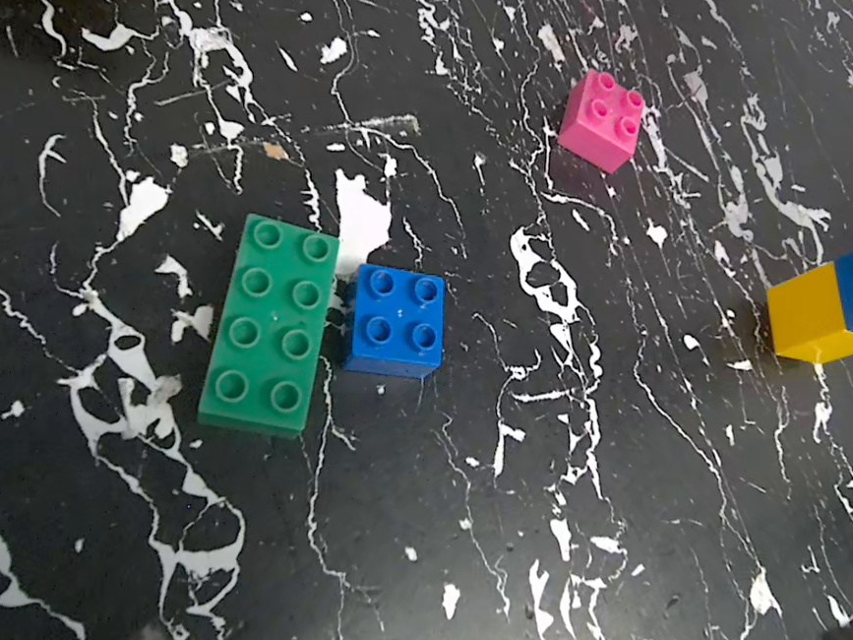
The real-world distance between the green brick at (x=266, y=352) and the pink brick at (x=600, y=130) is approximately 0.172m.
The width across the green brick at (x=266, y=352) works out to 0.031m.
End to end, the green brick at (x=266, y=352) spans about 0.064m.
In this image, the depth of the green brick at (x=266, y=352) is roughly 0.206m.
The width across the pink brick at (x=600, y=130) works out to 0.035m.
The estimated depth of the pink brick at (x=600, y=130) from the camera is 0.297m.
